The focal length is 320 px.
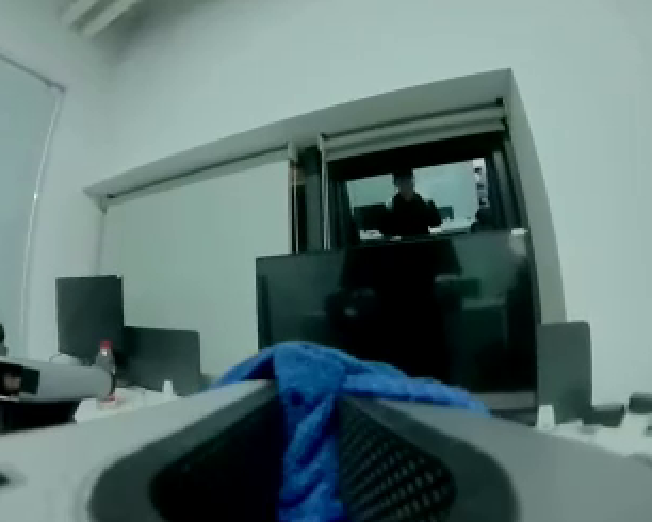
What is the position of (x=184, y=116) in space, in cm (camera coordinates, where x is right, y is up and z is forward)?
(-66.5, 67.1, 133.7)

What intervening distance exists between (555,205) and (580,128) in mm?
259

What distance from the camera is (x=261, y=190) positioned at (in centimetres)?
130.5

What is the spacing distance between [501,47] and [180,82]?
1.460 m

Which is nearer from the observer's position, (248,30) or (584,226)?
(584,226)

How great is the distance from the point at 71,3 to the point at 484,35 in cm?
247.2

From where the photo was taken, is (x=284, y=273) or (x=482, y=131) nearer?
(x=284, y=273)

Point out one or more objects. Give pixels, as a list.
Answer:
- cloth [310,461]

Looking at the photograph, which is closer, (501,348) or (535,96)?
(501,348)

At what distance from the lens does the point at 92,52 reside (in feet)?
5.224

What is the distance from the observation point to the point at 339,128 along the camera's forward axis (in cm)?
119.2

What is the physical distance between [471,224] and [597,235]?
1.541 feet

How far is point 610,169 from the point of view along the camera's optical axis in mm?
723

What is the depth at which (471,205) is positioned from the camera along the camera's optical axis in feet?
3.790

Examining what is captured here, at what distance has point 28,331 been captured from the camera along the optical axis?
1.285 meters

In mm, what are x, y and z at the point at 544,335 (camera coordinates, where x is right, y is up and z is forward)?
(520, -187, 690)

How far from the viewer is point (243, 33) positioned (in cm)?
129.0

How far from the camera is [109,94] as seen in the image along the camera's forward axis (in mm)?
1682
